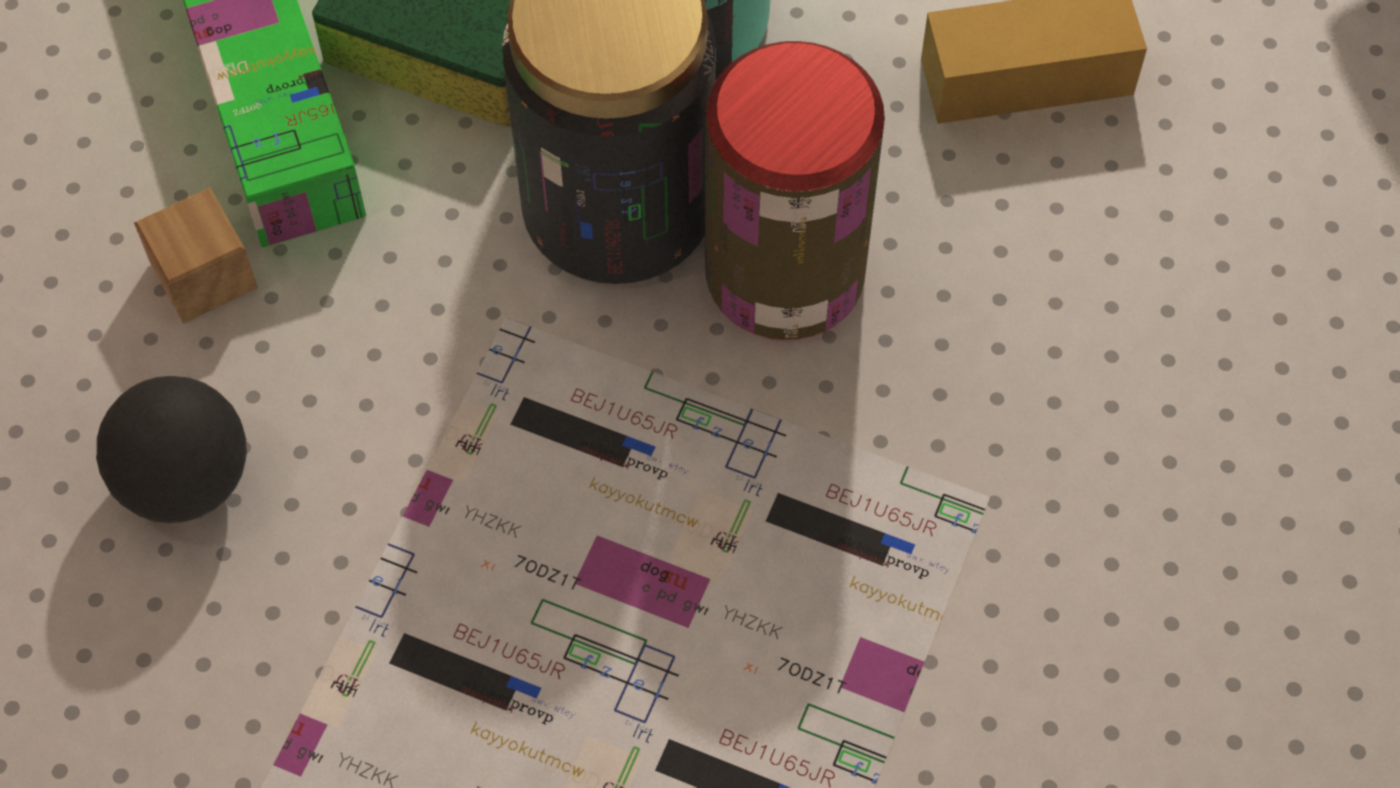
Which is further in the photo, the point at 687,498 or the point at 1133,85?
the point at 1133,85

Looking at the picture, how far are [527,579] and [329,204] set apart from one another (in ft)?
0.60

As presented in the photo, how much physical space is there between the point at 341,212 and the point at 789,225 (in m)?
0.21

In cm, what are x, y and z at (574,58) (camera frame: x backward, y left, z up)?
(-86.9, 4.6, 12.3)

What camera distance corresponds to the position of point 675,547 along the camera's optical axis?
3.040 ft

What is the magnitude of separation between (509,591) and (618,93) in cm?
19.9

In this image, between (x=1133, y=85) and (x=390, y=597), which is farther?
(x=1133, y=85)

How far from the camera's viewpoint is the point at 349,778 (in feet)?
2.90

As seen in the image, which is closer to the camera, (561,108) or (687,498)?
(561,108)

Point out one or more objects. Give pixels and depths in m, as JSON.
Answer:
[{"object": "block", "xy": [1030, 55], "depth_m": 0.992}, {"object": "jar", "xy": [611, 130], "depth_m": 0.877}]

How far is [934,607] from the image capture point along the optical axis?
915mm

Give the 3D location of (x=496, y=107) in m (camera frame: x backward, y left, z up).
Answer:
(-1.003, 0.086, 0.121)

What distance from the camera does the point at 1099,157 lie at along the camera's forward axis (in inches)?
39.75

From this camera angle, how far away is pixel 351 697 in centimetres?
89.8

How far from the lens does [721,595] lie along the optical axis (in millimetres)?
918

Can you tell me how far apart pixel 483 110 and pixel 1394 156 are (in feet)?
1.27

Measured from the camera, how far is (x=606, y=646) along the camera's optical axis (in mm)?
908

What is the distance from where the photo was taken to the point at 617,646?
908mm
